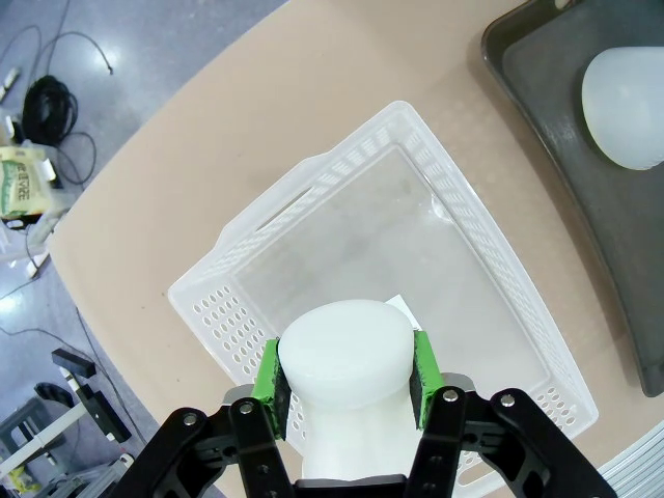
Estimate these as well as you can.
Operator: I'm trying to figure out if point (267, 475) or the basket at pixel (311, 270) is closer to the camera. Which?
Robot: Point (267, 475)
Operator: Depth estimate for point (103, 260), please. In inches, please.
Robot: ~13.7 in
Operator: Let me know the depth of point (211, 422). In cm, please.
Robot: ~10.0 cm
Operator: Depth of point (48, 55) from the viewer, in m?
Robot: ~1.229 m
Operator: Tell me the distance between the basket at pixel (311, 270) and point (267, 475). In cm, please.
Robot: ~23.9 cm
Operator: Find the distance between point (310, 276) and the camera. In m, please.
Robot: ~0.314 m
